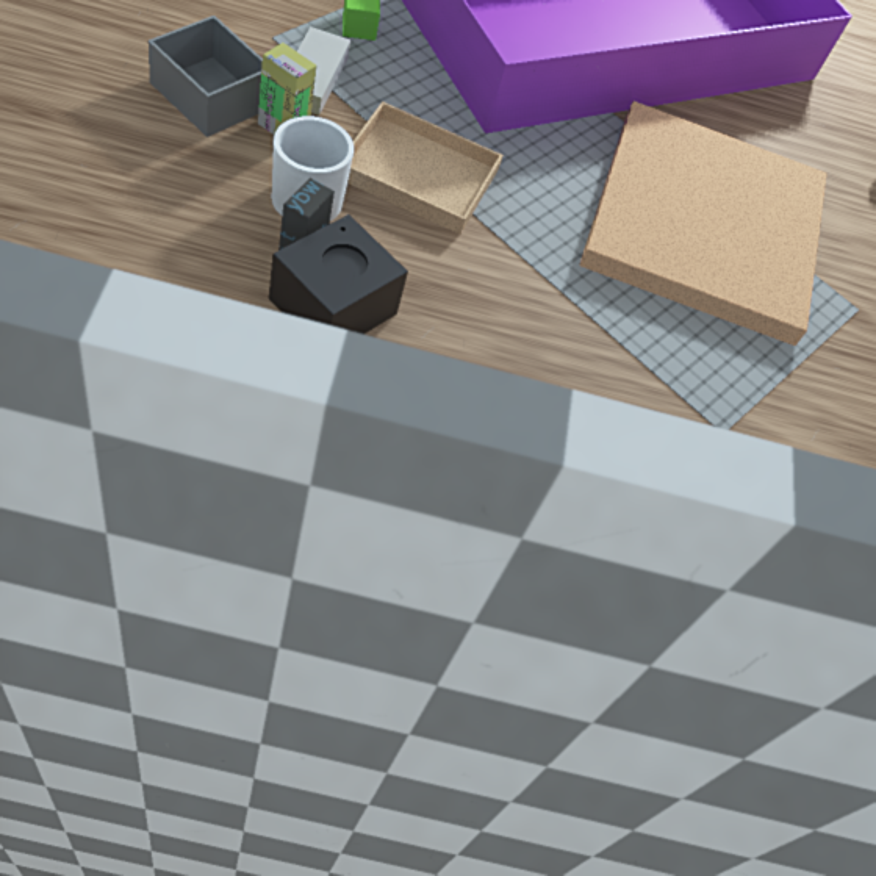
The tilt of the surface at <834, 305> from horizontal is 0 deg.
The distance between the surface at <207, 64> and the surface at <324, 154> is 15.4cm.
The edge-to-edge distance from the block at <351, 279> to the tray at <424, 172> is 7.4cm.
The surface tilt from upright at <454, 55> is 0 deg.
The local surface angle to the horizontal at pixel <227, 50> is 90 deg.
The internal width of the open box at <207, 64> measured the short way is 5.9cm.
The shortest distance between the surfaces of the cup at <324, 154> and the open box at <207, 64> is 6.7cm.
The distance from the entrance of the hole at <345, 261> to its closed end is 0.4cm.
